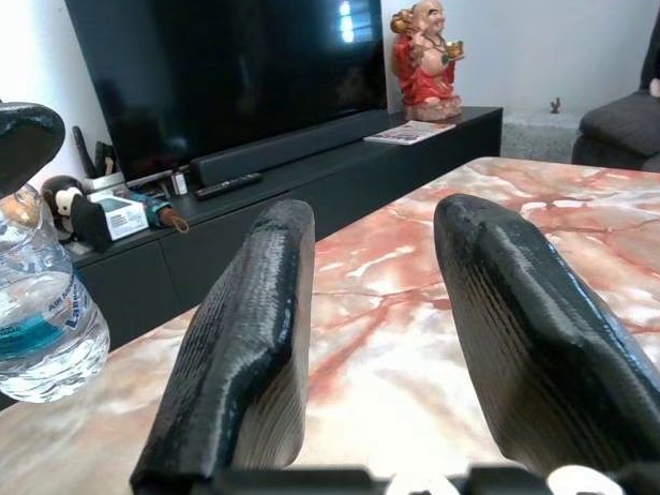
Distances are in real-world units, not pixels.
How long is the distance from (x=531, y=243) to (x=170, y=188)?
46.93 inches

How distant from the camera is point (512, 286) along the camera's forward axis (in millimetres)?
64

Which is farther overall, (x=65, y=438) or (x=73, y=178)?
(x=73, y=178)

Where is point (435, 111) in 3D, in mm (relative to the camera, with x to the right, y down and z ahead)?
(375, -484, 1551)

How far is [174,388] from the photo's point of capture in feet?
0.200

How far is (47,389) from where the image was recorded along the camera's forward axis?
179 mm

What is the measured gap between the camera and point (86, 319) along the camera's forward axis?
0.195m

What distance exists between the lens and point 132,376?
293mm

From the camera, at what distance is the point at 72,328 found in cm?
18.6

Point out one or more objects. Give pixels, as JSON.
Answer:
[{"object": "water bottle", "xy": [31, 303]}]

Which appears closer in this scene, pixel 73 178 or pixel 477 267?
pixel 477 267

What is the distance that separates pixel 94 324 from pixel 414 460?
16.2cm

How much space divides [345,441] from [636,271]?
0.866 ft

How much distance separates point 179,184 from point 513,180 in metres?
0.853

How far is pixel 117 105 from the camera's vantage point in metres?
1.031

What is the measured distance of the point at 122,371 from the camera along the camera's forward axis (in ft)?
0.983

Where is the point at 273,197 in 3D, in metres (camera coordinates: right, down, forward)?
(-0.141, -0.125, 1.085)
